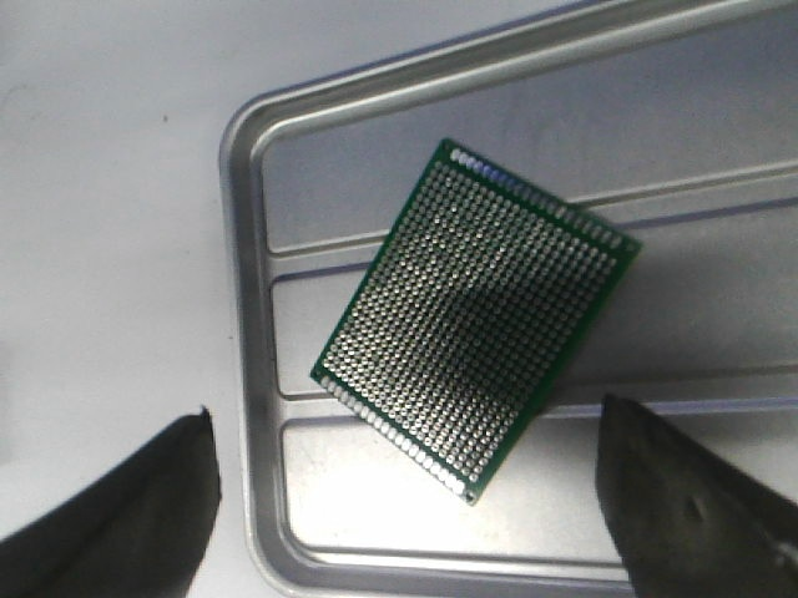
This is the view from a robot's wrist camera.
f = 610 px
- Any idea how far the green circuit board at (491, 274) is from the silver tray at (646, 111)?
- 5.6 cm
- From this photo, how wide is the green circuit board?
- 6.0 cm
- what is distance of the silver tray to the camera
- 15.4 cm
